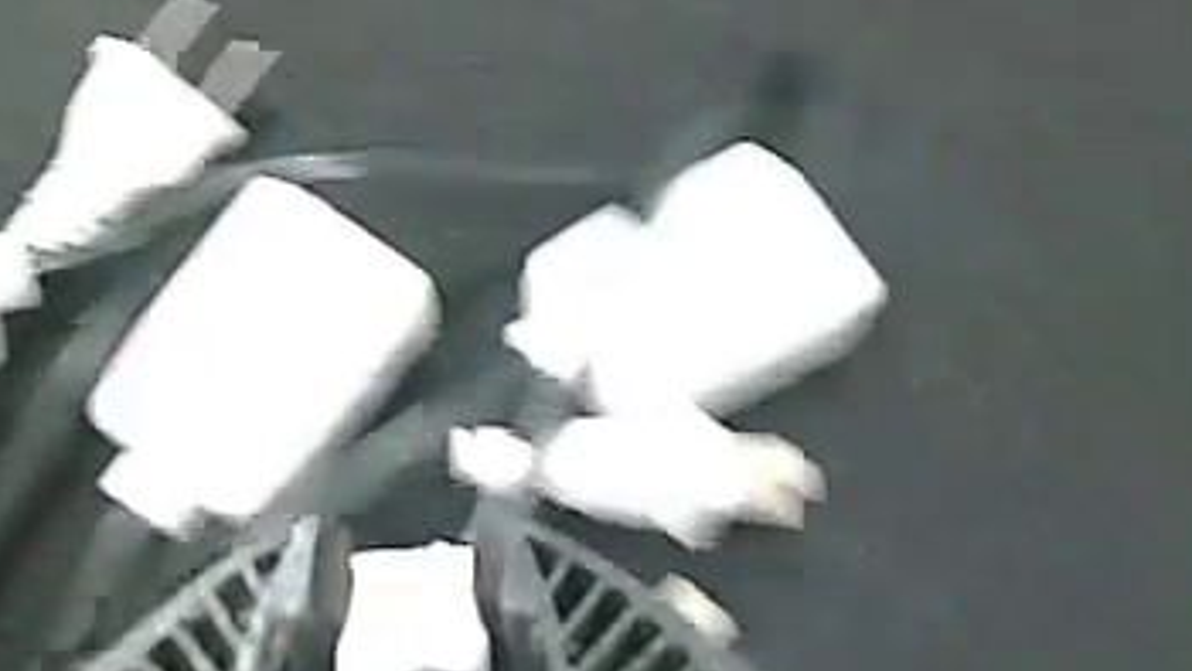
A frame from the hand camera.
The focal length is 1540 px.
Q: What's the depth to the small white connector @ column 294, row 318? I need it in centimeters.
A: 23.7 cm
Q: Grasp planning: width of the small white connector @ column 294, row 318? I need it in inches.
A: 1.4 in
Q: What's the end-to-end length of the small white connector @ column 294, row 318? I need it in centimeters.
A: 5.5 cm
